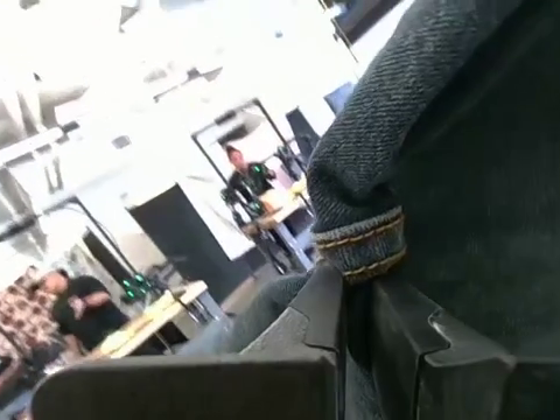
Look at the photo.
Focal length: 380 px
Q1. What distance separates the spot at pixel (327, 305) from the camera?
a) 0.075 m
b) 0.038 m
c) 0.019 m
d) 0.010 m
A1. a)

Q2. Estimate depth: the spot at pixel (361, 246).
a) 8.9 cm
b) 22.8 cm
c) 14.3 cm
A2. a)

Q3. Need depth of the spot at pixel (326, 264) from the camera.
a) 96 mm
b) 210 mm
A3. a)

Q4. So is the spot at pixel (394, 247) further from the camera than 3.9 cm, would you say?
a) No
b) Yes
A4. b)

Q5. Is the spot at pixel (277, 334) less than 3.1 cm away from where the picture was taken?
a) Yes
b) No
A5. b)

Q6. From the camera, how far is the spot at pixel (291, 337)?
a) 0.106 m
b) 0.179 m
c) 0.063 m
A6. c)

